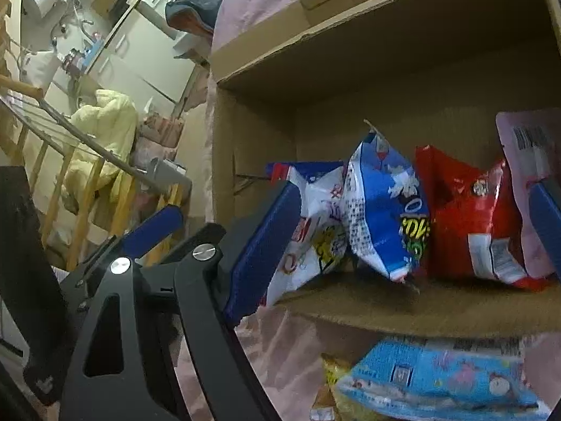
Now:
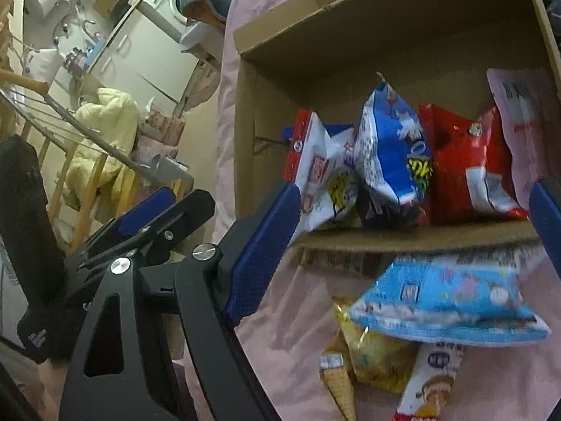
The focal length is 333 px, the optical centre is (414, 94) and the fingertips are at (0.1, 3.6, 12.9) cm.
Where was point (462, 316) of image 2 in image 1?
[457, 402]
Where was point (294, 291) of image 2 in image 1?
[283, 337]
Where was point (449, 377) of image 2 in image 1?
out of view
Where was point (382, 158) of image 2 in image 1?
[371, 220]
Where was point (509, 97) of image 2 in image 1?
[521, 148]
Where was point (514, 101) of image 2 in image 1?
[527, 151]
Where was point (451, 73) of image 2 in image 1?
[456, 109]
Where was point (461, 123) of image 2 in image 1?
[464, 173]
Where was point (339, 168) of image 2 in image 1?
[324, 224]
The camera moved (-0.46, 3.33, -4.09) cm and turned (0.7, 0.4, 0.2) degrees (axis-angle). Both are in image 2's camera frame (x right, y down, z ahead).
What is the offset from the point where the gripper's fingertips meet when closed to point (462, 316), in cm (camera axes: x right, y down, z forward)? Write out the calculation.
Match in image 1: (457, 402)
Lens distortion: too large to triangulate
Estimated depth ≈ 14.8 cm
Right of the camera ≈ 2.6 cm
Down from the camera ≈ 11.8 cm
Offset = (right, down, depth) − fingertips = (2.6, 11.8, 14.8) − (0.1, 3.6, 12.9) = (2.5, 8.2, 1.9) cm
Between the fingers? no
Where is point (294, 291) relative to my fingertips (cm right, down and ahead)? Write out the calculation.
Match in image 1: (283, 337)
Lens distortion: too large to triangulate
Estimated depth ≈ 28.0 cm
Right of the camera ≈ -12.2 cm
Down from the camera ≈ 20.1 cm
Offset = (right, down, depth) − fingertips = (-12.2, 20.1, 28.0) − (0.1, 3.6, 12.9) = (-12.3, 16.5, 15.1) cm
Between the fingers? no
